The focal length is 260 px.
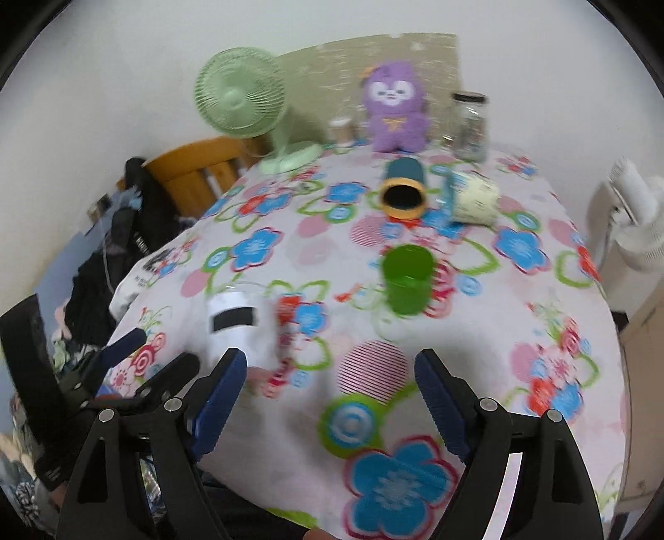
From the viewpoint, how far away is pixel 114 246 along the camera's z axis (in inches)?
32.61

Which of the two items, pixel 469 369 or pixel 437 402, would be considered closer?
pixel 437 402

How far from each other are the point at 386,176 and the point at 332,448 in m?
0.324

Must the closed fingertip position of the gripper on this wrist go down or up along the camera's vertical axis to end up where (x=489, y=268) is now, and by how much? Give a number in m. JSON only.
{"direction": "up", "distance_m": 0.054}

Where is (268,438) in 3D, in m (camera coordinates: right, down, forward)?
(-0.052, 0.131, 0.185)

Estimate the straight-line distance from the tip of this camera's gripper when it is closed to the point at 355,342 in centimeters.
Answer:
10.4

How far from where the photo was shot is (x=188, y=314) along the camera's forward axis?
1.015 feet

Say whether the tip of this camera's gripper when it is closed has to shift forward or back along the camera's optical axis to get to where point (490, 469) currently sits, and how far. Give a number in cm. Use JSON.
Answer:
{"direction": "back", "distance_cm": 8.7}

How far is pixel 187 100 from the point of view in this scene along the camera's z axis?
1.899ft

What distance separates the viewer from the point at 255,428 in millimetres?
193

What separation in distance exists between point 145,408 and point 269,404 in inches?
4.65

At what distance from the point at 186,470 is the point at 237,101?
0.546 metres

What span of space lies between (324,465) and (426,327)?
0.149 m

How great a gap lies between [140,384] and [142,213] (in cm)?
80.9

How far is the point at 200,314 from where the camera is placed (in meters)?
0.303

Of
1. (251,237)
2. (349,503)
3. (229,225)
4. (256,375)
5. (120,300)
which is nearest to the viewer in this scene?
(349,503)

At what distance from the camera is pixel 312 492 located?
14.7 centimetres

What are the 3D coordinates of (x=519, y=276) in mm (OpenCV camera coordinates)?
(210, -9, 226)

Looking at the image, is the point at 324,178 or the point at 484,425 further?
the point at 324,178

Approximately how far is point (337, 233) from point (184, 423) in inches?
12.05

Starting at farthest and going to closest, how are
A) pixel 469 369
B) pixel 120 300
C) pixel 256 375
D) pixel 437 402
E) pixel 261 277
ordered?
pixel 120 300
pixel 261 277
pixel 256 375
pixel 469 369
pixel 437 402

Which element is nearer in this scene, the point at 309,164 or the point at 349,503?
the point at 349,503

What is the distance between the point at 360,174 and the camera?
0.450m

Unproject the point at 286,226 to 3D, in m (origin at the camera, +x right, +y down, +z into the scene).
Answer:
(-0.066, -0.089, 0.383)

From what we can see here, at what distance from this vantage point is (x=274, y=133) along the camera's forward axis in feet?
1.745

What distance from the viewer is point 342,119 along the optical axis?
0.530 meters

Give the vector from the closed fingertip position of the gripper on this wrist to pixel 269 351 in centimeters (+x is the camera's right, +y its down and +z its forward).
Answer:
(-5.1, 1.9, 7.3)
